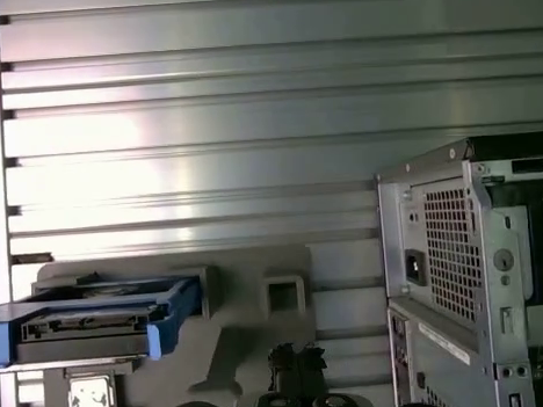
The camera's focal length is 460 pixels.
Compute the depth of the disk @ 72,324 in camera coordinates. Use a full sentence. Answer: The distance between the camera and the disk @ 72,324 comes out to 218 millimeters.
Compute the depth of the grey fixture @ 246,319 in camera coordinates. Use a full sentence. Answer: The distance between the camera and the grey fixture @ 246,319 comes out to 366 millimeters.
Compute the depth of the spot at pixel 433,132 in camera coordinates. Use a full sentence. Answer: The distance between the camera and the spot at pixel 433,132 comes out to 380 millimeters.
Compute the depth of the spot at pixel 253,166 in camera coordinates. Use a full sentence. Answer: The distance between the camera and the spot at pixel 253,166 comes out to 375 millimeters.
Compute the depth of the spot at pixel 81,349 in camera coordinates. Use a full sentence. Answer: The distance between the camera and the spot at pixel 81,349 comes out to 217 millimeters.
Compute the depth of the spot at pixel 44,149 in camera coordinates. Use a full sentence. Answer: The distance between the camera and the spot at pixel 44,149 comes out to 371 millimeters.
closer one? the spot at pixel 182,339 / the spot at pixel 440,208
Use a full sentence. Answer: In the comparison between the spot at pixel 182,339 and the spot at pixel 440,208, the closer to the camera is the spot at pixel 440,208.
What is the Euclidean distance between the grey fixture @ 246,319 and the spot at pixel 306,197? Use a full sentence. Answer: The 3D distance between the grey fixture @ 246,319 and the spot at pixel 306,197 comes to 109 millimeters.
